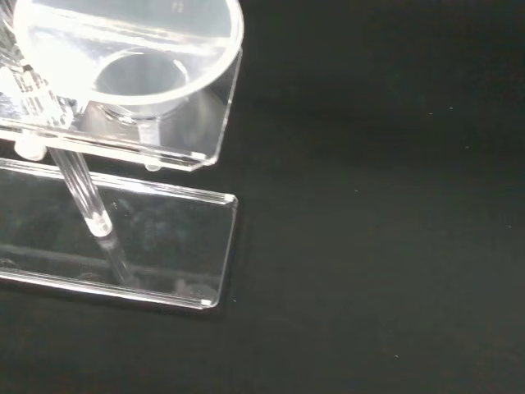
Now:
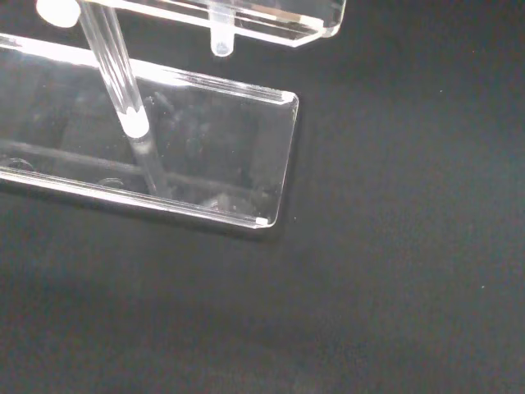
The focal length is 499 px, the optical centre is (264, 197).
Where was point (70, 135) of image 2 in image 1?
[48, 237]
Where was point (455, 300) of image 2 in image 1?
[372, 364]
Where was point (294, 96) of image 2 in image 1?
[233, 197]
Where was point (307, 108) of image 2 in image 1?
[246, 205]
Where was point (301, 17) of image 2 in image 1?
[192, 153]
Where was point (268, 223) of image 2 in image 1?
[211, 304]
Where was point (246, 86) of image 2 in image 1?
[194, 191]
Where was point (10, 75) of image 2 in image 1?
[0, 191]
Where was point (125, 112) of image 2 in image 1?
[90, 217]
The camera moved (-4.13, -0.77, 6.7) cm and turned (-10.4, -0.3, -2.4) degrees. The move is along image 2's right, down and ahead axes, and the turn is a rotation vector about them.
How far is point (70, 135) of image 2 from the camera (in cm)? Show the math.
In image 1: (48, 237)
Lens distortion: small
Corrected for the turn = (48, 237) rotated by (10.4, 0.3, 2.4) degrees = (51, 137)
Shift in x = 51 - 70 = -19 px
Pixels from centre = 51 - 264 = -213 px
Depth = (focal length * move right - pixels from centre * move ahead) / shift = (499 * (-4.13) - (-213) * 6.7) / (-19) = (-2060.87 - (-1427.1)) / (-19) = -633.77 / (-19) = 33.4 cm
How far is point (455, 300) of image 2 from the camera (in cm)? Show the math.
In image 1: (372, 364)
Lens distortion: small
Corrected for the turn = (372, 364) rotated by (10.4, 0.3, 2.4) degrees = (365, 272)
Shift in x = 365 - 455 = -90 px
Pixels from centre = 365 - 264 = 101 px
Depth = (focal length * move right - pixels from centre * move ahead) / shift = (499 * (-4.13) - 101 * 6.7) / (-90) = (-2060.87 - 676.7) / (-90) = -2737.57 / (-90) = 30.4 cm
